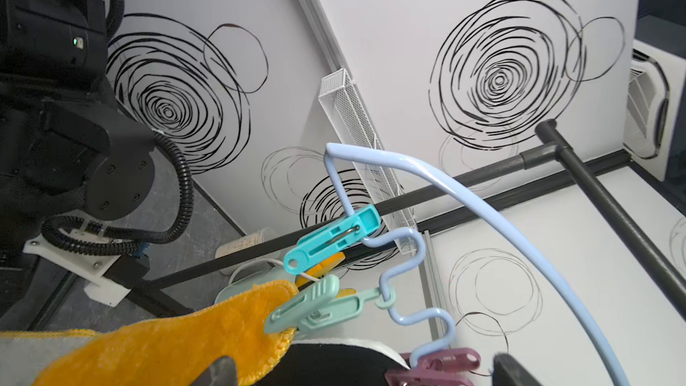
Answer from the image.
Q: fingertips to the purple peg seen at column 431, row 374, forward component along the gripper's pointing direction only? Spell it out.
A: eight centimetres
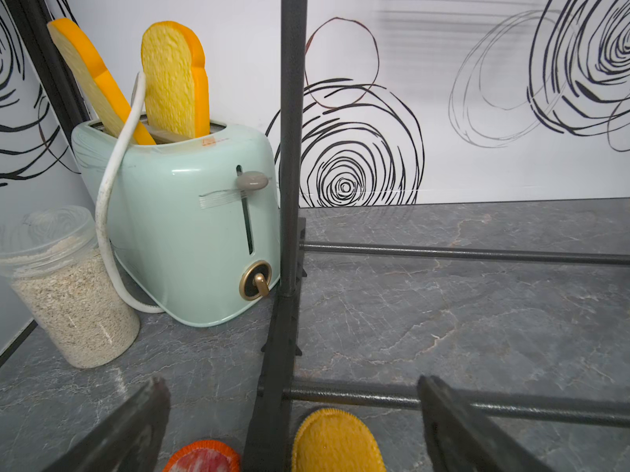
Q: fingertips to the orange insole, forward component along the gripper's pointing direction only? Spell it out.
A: four centimetres
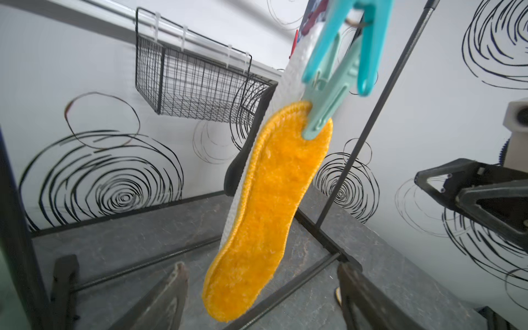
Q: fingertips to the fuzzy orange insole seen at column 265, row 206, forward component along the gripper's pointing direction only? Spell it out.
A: five centimetres
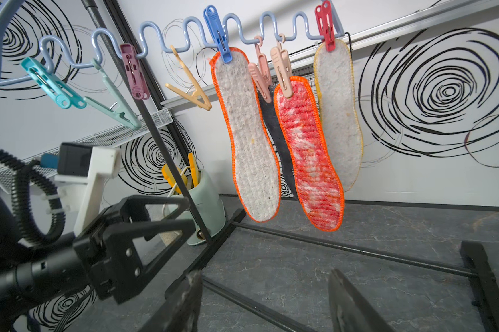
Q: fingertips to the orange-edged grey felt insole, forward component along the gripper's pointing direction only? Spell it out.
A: twenty centimetres
